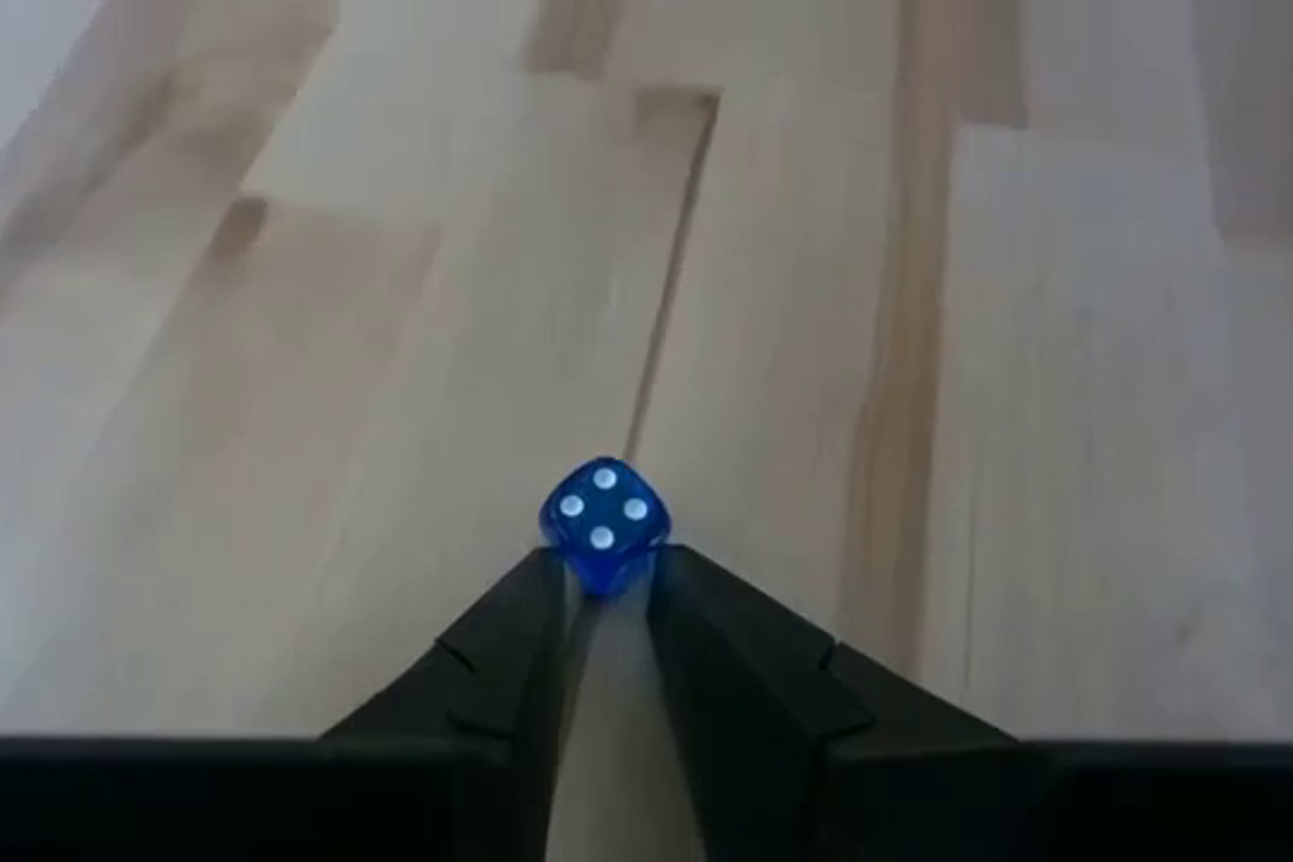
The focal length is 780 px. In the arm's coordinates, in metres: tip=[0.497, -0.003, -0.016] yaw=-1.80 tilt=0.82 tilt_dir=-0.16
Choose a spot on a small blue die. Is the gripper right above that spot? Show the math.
Small blue die: pixel (606, 525)
Going straight down, the gripper lands at: (617, 573)
Offset right in the picture ≈ -0.002 m
Offset up in the picture ≈ 0.004 m
Picture right, in the arm's axes = (cos(yaw), sin(yaw)) = (cos(-1.80), sin(-1.80)) = (-0.227, -0.974)
Picture up, in the arm's axes = (-sin(yaw), cos(yaw)) = (0.974, -0.227)
Move = offset right * picture right + offset up * picture up = -0.002 * (-0.227, -0.974) + 0.004 * (0.974, -0.227) = (0.004, 0.001) m
Target = tip + move = (0.497, -0.003) + (0.004, 0.001) = (0.501, -0.002) m
Distance to move = sqrt(0.004^2 + 0.001^2) = 0.004 m
Lined up (within 0.02 m)? 0.004 < 0.02, so yes
